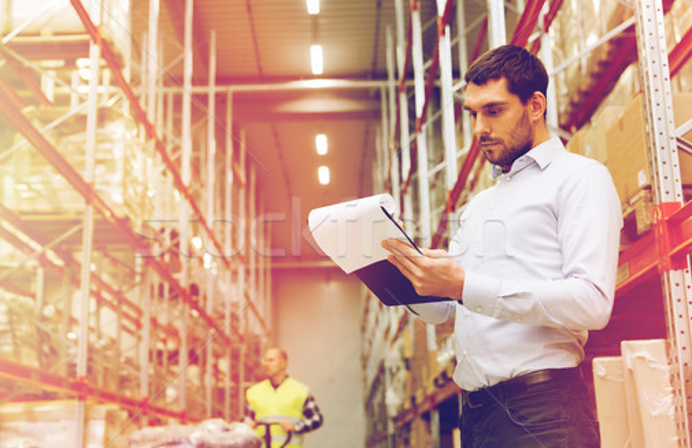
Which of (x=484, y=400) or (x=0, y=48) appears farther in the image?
(x=0, y=48)

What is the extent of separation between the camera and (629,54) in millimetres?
6601

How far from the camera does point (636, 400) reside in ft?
10.3

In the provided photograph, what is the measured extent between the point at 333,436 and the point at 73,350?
57.3 feet

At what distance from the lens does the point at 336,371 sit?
2727 centimetres

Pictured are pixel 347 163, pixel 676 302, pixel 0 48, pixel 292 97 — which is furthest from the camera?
pixel 347 163

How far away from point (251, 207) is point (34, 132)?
14960 mm

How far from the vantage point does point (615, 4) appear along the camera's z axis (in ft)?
18.9

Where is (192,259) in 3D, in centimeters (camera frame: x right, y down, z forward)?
(-271, 63, 1434)

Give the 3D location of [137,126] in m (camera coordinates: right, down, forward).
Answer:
(-2.52, -1.18, 9.81)

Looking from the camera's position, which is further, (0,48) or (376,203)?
(0,48)

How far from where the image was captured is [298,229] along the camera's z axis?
29.6 meters

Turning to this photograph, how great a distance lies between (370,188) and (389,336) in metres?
8.45

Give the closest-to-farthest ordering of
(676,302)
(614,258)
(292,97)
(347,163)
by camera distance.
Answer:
(614,258) → (676,302) → (292,97) → (347,163)

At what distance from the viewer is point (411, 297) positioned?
2.40 m

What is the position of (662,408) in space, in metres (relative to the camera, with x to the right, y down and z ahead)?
(1.12, 0.65, 2.91)

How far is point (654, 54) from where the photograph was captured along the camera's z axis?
10.4 ft

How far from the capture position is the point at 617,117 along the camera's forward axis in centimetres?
382

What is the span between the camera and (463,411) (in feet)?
7.51

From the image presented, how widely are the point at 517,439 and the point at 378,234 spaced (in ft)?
2.02

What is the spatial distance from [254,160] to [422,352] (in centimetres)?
1235

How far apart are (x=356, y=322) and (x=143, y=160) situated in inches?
770

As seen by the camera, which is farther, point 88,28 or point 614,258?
point 88,28
